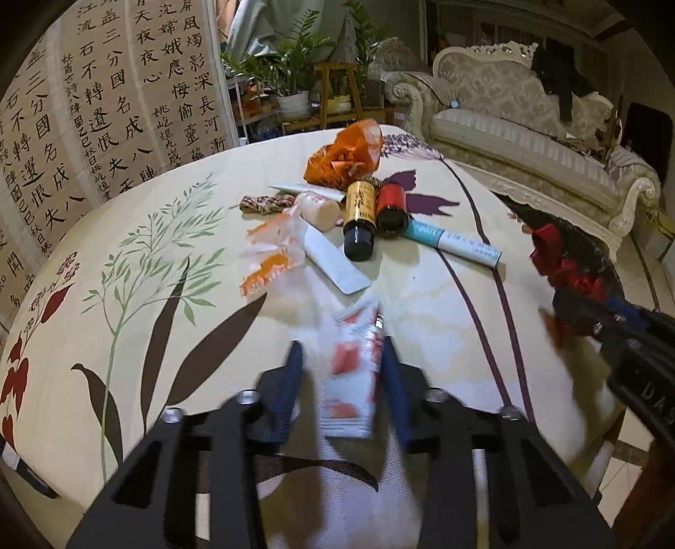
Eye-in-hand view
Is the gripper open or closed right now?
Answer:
Open, at least partly
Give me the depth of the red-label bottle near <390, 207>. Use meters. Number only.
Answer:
0.170
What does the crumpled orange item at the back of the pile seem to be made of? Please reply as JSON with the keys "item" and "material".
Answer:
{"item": "crumpled orange item", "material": "thin plastic"}
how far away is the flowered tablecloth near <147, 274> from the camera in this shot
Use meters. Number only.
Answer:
0.185
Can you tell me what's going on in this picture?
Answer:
A black robot gripper reaches over a table with a plant-patterned cloth, where a small packet sits between its jaws and a pile of small bottles, tubes and wrappers lies beyond, in a living room with an ornate sofa.
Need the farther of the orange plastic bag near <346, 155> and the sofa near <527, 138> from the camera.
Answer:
sofa
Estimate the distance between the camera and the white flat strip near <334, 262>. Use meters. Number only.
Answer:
0.164
